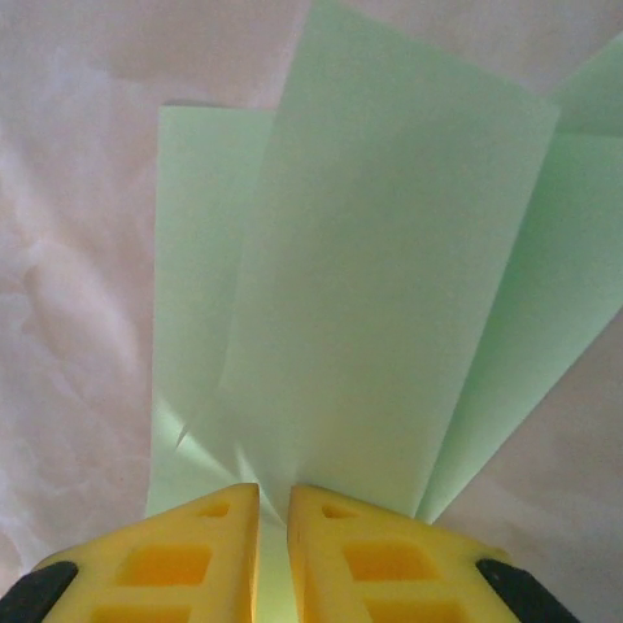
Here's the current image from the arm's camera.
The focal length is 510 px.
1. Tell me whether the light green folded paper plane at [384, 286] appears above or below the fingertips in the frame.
above
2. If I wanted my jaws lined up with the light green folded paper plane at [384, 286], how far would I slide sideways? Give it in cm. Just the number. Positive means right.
1.4
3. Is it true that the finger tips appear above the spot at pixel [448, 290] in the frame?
no
